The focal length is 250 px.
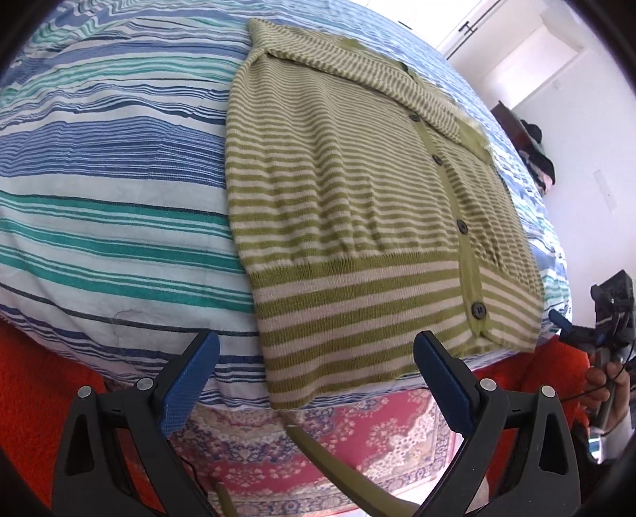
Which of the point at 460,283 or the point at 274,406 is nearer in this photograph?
the point at 274,406

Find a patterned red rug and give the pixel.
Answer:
(318, 438)

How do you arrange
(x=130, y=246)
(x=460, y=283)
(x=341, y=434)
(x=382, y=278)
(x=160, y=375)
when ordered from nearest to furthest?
1. (x=160, y=375)
2. (x=130, y=246)
3. (x=382, y=278)
4. (x=460, y=283)
5. (x=341, y=434)

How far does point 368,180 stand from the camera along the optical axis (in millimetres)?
166

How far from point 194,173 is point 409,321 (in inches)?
5.92

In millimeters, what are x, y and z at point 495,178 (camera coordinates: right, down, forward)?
(314, -147, 324)

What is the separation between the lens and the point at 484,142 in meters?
0.35

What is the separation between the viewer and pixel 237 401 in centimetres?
12.2

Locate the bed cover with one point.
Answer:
(99, 179)

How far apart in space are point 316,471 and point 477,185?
717 mm

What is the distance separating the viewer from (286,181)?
5.21 inches

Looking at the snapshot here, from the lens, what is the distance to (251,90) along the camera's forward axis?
0.16 metres

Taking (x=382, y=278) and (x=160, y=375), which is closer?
(x=160, y=375)

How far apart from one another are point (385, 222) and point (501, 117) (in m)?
2.23

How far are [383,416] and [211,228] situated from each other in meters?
0.72

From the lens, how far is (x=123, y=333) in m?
0.09

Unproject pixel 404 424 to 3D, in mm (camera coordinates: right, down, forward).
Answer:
(280, 509, 614)

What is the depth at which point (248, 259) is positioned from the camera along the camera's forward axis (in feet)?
0.37

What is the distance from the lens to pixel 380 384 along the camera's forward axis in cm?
13.7
